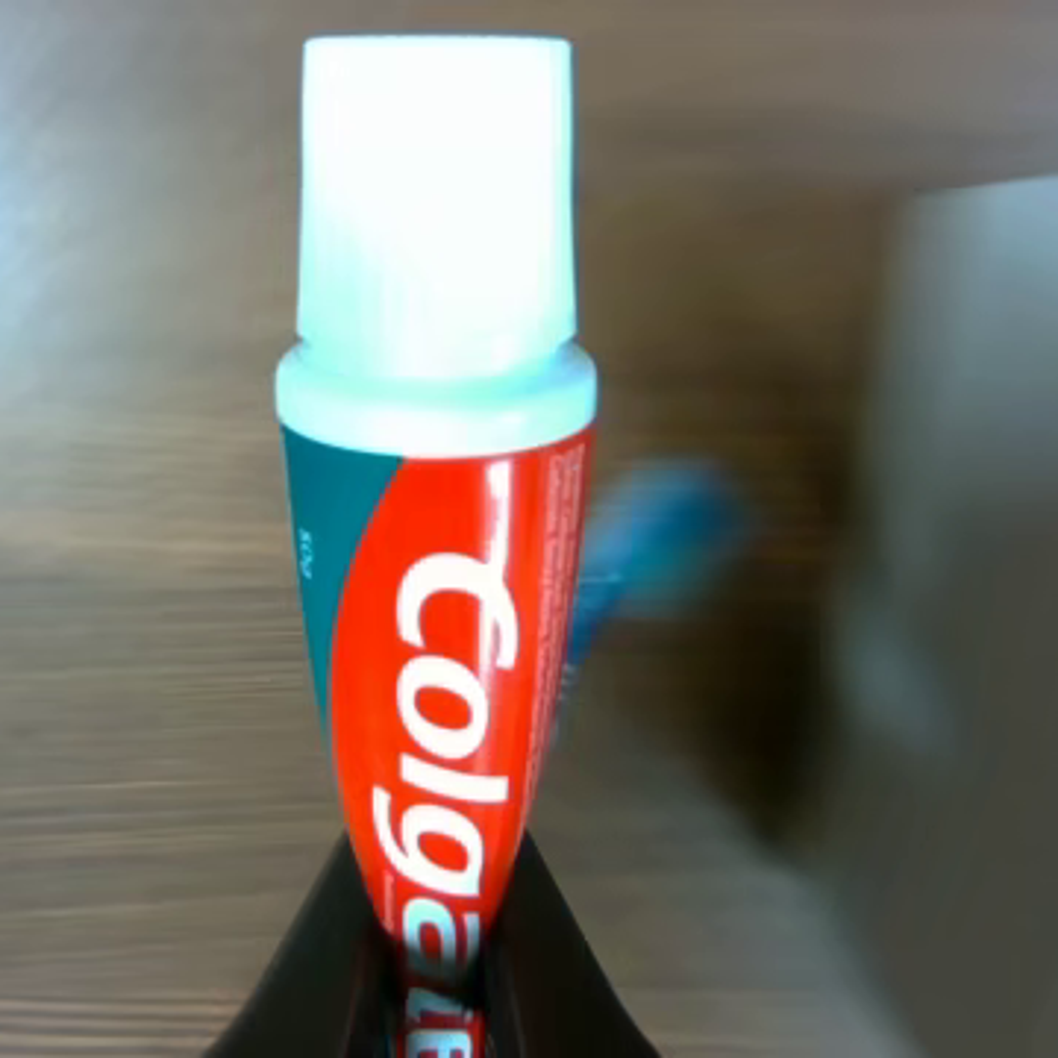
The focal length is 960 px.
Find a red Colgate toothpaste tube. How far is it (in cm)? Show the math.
Pixel: (433, 380)
Edges: (298, 548), (577, 548)
Size in pixels = 577 - 298 = 279 px
True size ≈ 1.9 cm
Depth = focal length × true size / size in pixels = 960 × 1.9 / 279 = 6.5 cm
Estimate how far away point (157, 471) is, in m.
0.227
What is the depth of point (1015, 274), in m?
0.239
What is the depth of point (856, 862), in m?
0.278
